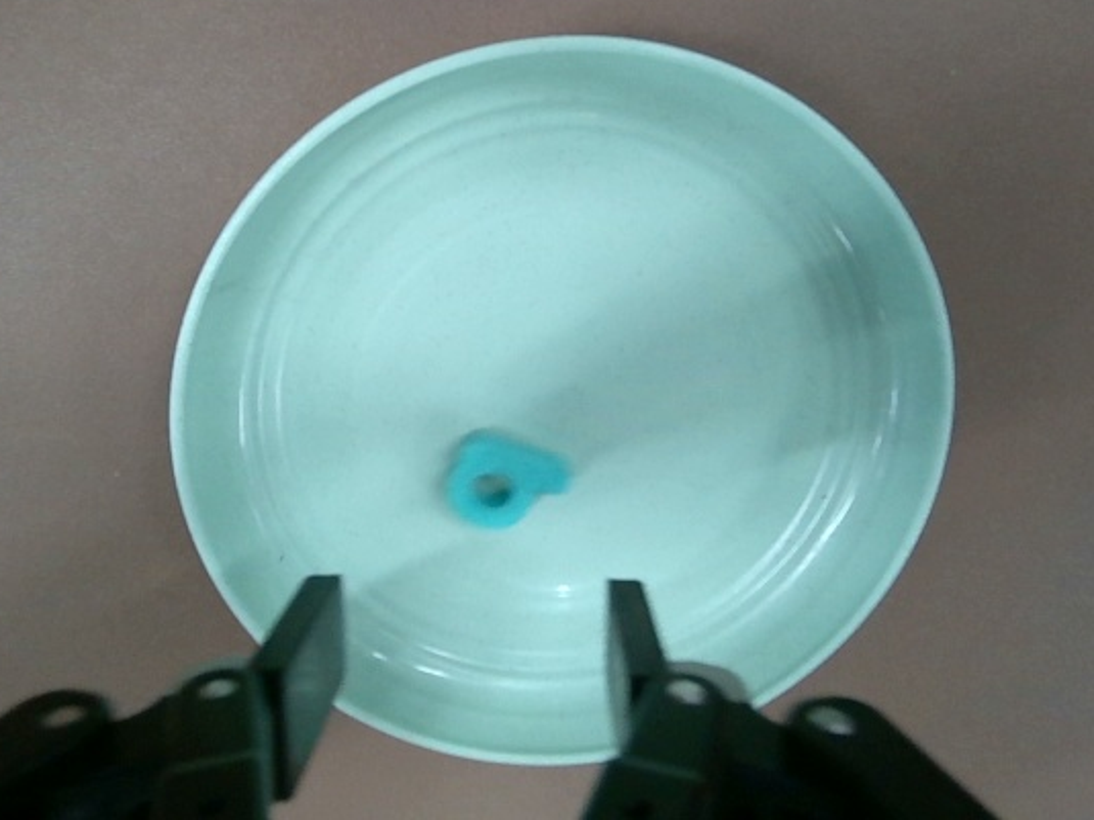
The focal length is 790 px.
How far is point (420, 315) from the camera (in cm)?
21.1
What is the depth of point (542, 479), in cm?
21.9
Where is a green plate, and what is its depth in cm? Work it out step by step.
Location: (812, 248)
Opposite edges: (189, 523), (932, 268)
Size in pixels = √((932 - 189)² + (523 - 268)²) = 786 px
Actual size ≈ 19.5 cm
Distance from the camera = focal length · actual size / size in pixels = 790 · 19.5 / 786 = 19.6 cm
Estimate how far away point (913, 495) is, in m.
0.21
